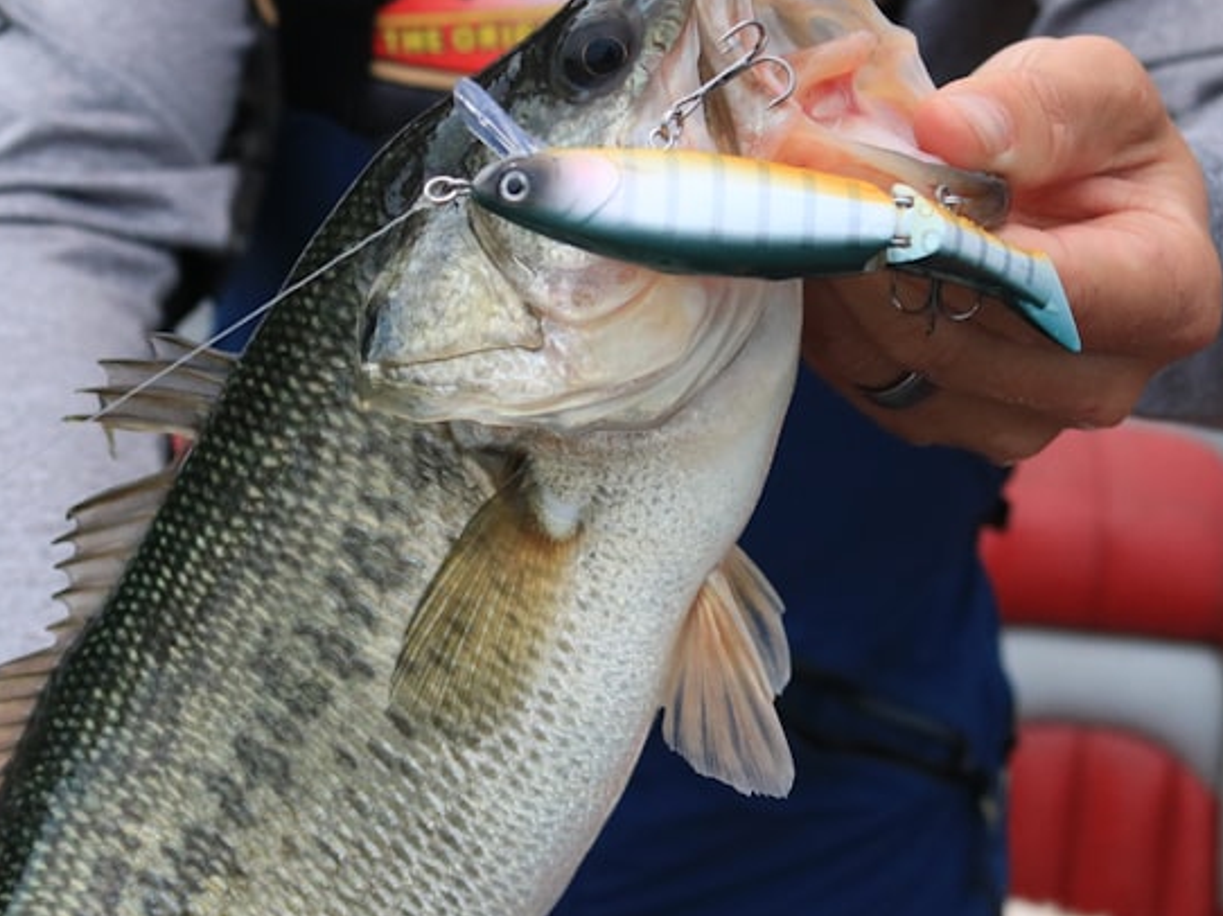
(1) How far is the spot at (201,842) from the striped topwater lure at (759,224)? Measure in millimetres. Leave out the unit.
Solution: 204
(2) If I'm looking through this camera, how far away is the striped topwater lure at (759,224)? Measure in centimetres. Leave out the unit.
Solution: 48.5
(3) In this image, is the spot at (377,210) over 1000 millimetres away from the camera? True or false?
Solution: False
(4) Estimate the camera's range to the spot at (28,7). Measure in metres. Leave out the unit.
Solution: 0.712
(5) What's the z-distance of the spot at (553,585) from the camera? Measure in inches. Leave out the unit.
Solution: 21.6
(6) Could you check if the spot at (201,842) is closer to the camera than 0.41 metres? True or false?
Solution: False
